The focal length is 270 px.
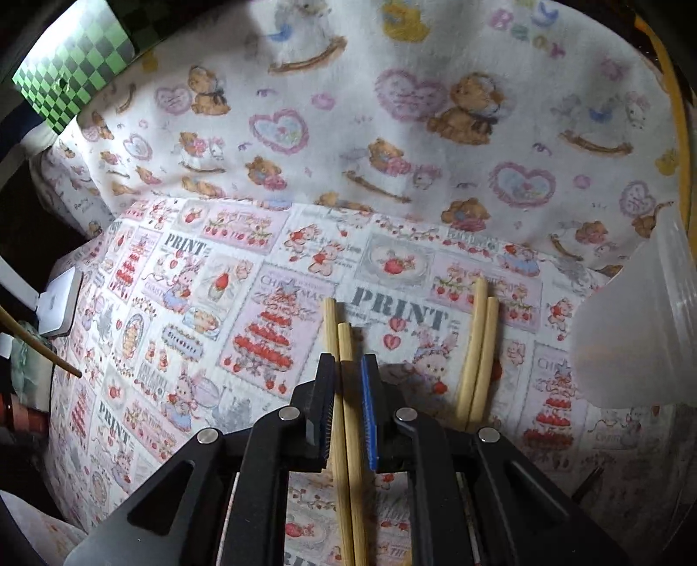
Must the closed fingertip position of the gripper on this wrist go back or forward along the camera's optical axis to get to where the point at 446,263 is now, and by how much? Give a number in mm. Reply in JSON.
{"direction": "forward", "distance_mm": 23}

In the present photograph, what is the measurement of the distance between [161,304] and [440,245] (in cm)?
20.4

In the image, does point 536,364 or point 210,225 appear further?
point 210,225

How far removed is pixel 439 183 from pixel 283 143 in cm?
8.9

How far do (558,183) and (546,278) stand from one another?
0.221ft

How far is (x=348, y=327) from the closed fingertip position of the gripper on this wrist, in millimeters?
23

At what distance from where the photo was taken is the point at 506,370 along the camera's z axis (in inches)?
4.87

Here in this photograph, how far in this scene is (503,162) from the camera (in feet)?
0.329

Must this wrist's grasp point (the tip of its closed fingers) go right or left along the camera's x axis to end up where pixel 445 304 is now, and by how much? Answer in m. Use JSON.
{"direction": "right", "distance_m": 0.053}

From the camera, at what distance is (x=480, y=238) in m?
0.155

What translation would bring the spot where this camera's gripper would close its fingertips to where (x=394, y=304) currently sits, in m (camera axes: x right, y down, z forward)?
(0.024, -0.031, 0.018)

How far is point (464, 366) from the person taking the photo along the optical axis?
12.8 centimetres

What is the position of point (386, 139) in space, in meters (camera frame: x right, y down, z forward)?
(0.018, -0.074, 0.113)

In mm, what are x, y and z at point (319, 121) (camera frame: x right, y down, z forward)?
(-14, -85, 112)

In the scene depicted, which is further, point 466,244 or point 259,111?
point 466,244

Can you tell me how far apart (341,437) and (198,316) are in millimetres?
121

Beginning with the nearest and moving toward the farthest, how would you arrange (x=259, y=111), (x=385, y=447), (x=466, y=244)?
(x=385, y=447) < (x=259, y=111) < (x=466, y=244)

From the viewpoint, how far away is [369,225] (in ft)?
0.552

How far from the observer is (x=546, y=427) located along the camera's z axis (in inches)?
4.18

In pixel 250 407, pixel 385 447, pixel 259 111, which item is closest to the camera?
pixel 385 447

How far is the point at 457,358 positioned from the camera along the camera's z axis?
5.15 inches

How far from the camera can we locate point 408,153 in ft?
0.382

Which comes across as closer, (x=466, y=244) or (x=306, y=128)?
(x=306, y=128)

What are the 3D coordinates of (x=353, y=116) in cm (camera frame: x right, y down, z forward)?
(0.2, -8.2, 10.5)

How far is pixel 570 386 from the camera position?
11.2 cm

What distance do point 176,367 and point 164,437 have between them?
0.172ft

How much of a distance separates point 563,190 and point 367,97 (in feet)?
0.350
